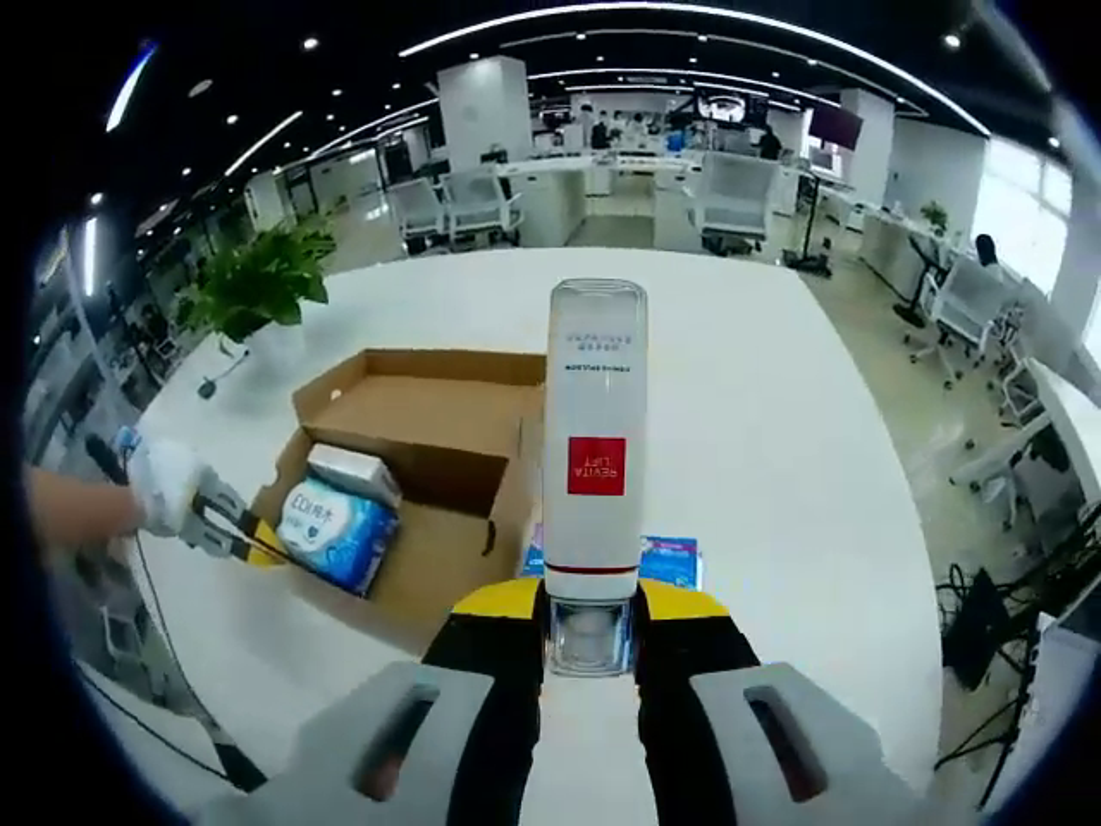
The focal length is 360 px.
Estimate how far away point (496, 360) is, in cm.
43.4
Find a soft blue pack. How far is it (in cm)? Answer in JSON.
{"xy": [338, 532], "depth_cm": 28.4}
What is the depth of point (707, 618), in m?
0.079
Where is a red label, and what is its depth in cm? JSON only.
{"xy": [597, 460], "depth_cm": 9.5}
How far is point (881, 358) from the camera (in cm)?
181.8
